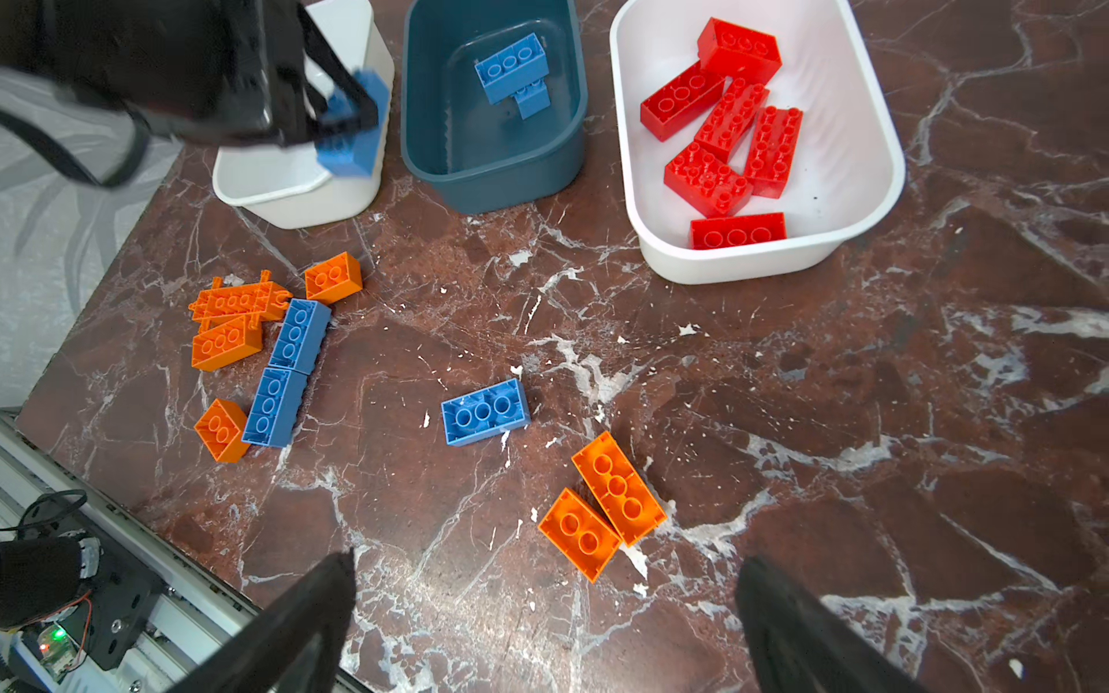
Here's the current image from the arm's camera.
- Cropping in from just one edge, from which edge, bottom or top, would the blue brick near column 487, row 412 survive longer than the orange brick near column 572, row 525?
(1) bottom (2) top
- (1) bottom
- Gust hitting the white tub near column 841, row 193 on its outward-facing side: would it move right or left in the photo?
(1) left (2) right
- (1) left
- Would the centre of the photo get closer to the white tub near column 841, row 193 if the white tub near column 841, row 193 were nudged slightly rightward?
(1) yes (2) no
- (2) no
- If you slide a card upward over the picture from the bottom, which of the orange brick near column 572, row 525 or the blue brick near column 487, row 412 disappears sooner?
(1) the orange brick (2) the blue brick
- (1) the orange brick
